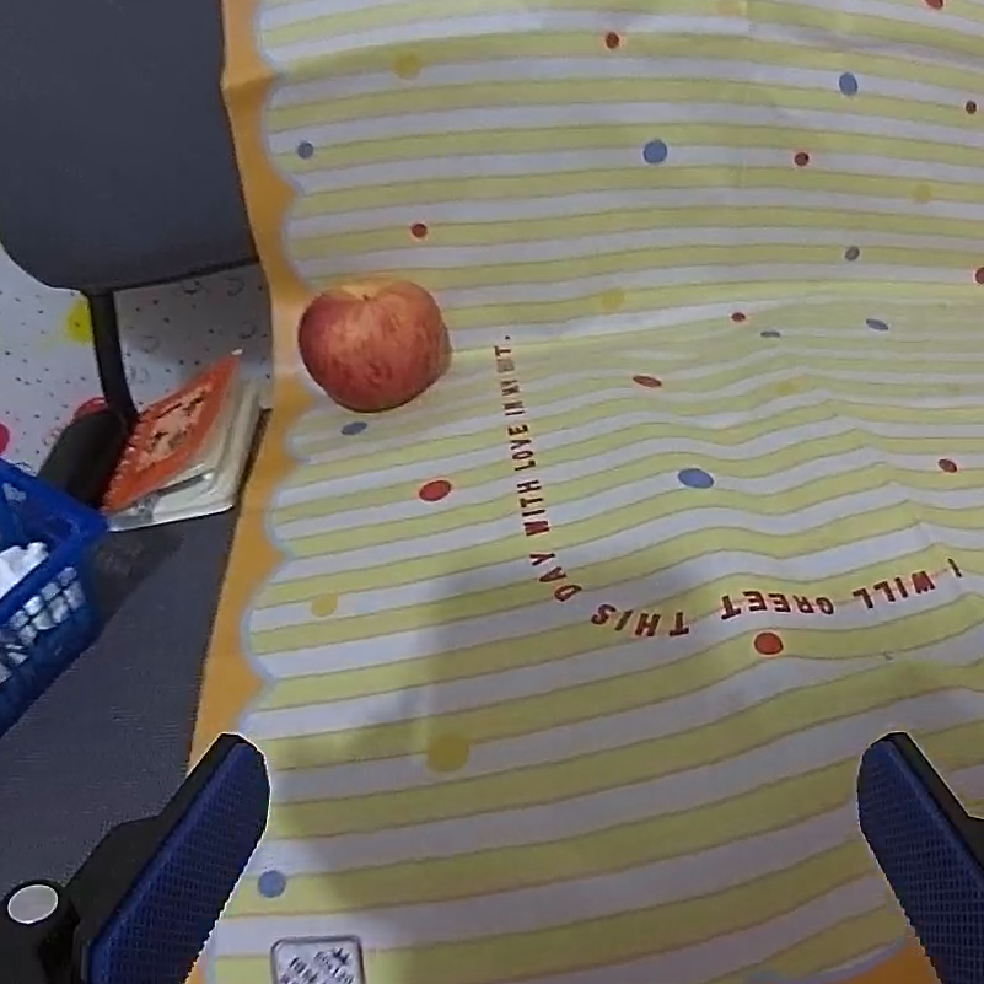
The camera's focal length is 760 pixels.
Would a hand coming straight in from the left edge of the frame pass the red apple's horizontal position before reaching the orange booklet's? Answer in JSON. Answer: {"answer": "no"}
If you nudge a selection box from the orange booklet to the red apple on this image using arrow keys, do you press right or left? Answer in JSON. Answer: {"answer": "right"}
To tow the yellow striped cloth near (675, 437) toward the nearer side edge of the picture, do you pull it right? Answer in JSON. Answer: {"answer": "yes"}
